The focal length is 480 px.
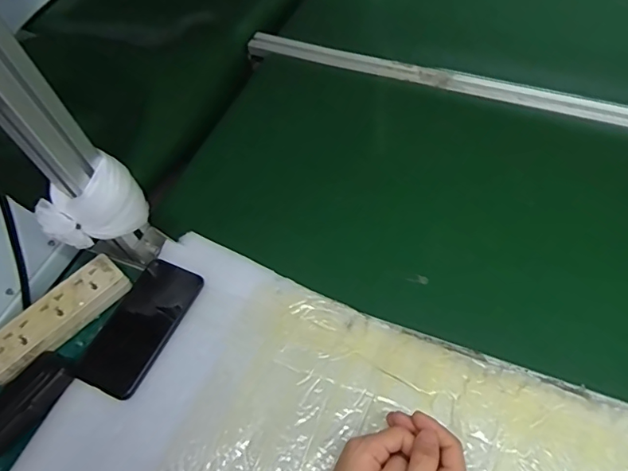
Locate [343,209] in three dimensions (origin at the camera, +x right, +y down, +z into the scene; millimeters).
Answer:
(49, -42, 791)

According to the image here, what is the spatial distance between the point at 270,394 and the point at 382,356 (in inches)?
4.98

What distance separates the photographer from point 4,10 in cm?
97.3

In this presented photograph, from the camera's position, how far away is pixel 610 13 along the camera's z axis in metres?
0.94

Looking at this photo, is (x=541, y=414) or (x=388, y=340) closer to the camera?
(x=541, y=414)

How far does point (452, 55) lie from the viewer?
107.9 centimetres

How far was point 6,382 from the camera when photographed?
55.7 cm

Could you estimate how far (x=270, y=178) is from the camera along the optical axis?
0.76m

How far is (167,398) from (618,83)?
41.40 inches

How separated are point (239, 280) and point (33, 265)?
0.833ft

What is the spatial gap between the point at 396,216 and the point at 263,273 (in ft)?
0.96

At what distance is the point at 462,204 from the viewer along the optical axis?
2.541 feet

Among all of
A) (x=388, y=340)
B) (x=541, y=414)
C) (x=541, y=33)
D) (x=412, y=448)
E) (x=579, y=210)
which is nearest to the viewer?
(x=412, y=448)

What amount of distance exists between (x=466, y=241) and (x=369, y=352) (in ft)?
1.10

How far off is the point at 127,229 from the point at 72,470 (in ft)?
0.82

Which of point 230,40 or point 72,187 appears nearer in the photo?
point 72,187

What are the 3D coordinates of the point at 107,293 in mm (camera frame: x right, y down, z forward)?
(-244, 70, 596)

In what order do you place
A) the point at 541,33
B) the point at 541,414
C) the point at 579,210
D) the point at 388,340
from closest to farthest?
the point at 541,414 < the point at 388,340 < the point at 579,210 < the point at 541,33

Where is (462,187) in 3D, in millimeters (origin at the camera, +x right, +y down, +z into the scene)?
(242, -78, 771)

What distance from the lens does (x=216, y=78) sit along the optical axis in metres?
0.84

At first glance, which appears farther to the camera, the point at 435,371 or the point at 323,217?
the point at 323,217

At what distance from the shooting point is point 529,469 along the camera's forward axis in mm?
448

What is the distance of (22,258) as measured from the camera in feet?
1.92
